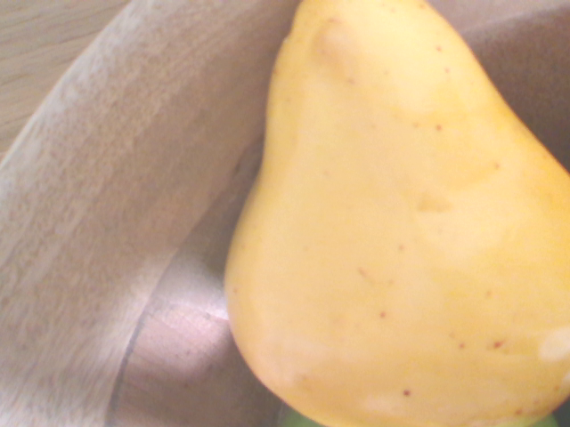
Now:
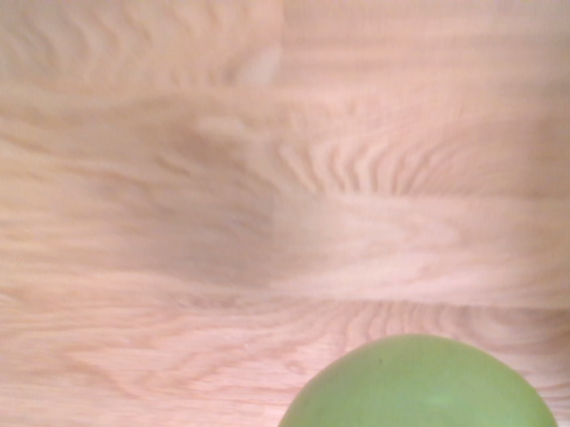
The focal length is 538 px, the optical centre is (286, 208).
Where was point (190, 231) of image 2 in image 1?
out of view
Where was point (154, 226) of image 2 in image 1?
out of view
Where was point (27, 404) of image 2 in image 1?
out of view
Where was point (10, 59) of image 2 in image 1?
out of view
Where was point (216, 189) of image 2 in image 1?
out of view
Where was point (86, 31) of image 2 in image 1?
out of view
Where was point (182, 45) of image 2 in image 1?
out of view
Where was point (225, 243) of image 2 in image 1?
out of view
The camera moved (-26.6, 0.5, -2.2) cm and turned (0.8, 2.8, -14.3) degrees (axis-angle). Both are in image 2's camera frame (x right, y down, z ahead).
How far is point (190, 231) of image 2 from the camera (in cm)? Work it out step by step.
Same point in image 1: out of view, so can't triangulate
Depth by eye ≈ 24.7 cm
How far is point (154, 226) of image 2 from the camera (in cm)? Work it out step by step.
Same point in image 1: out of view, so can't triangulate
Depth by eye ≈ 24.7 cm
